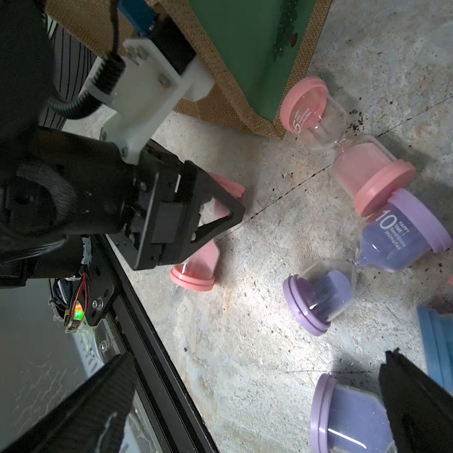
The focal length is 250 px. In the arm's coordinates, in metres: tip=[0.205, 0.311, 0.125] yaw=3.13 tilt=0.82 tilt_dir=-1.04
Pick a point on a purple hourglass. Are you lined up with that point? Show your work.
Purple hourglass: at (345, 415)
Going straight down, the gripper lands at: (318, 330)
Offset right in the image ≈ 0.013 m
Offset up in the image ≈ -0.046 m
Image right, in the arm's axes = (cos(yaw), sin(yaw)) = (cos(3.13), sin(3.13)) = (-1.000, 0.012)
Image up, in the arm's axes = (-sin(yaw), cos(yaw)) = (-0.012, -1.000)
Move = offset right · image right + offset up · image up = 0.013 · (-1.000, 0.012) + (-0.046) · (-0.012, -1.000) = (-0.012, 0.046) m
Target = tip + move = (0.205, 0.311) + (-0.012, 0.046) = (0.193, 0.357) m
Distance to move = √((-0.012)² + 0.046²) = 0.048 m
Lined up (within 0.02 m)? 0.048 ≥ 0.02, so no
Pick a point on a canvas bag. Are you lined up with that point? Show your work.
Canvas bag: at (237, 59)
Going straight down, the gripper lands at: (318, 330)
Offset right in the image ≈ -0.036 m
Offset up in the image ≈ 0.176 m
Image right, in the arm's axes = (cos(yaw), sin(yaw)) = (cos(3.13), sin(3.13)) = (-1.000, 0.012)
Image up, in the arm's axes = (-sin(yaw), cos(yaw)) = (-0.012, -1.000)
Move = offset right · image right + offset up · image up = -0.036 · (-1.000, 0.012) + 0.176 · (-0.012, -1.000) = (0.034, -0.176) m
Target = tip + move = (0.205, 0.311) + (0.034, -0.176) = (0.239, 0.135) m
Distance to move = √(0.034² + (-0.176)²) = 0.179 m
Lined up (within 0.02 m)? 0.179 ≥ 0.02, so no
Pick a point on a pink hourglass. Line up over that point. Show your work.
Pink hourglass: at (197, 270)
Going straight down, the gripper lands at: (318, 330)
Offset right in the image ≈ -0.116 m
Offset up in the image ≈ 0.041 m
Image right, in the arm's axes = (cos(yaw), sin(yaw)) = (cos(3.13), sin(3.13)) = (-1.000, 0.012)
Image up, in the arm's axes = (-sin(yaw), cos(yaw)) = (-0.012, -1.000)
Move = offset right · image right + offset up · image up = -0.116 · (-1.000, 0.012) + 0.041 · (-0.012, -1.000) = (0.116, -0.042) m
Target = tip + move = (0.205, 0.311) + (0.116, -0.042) = (0.321, 0.269) m
Distance to move = √(0.116² + (-0.042)²) = 0.123 m
Lined up before moving (within 0.02 m)? 0.123 ≥ 0.02, so no
